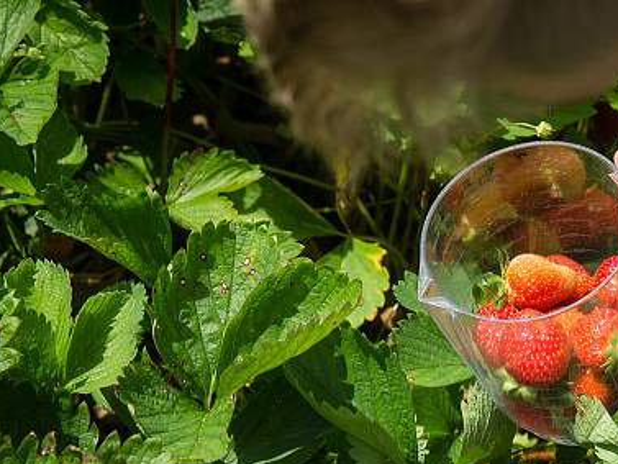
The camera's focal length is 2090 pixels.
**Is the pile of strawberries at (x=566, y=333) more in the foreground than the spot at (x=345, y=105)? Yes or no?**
No

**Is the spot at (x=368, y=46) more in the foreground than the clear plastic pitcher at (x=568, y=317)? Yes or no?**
Yes

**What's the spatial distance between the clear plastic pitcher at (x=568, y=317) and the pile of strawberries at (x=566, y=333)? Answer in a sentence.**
From the clear plastic pitcher at (x=568, y=317) to the pile of strawberries at (x=566, y=333) it is 8 mm.

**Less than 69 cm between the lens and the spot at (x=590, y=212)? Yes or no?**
No

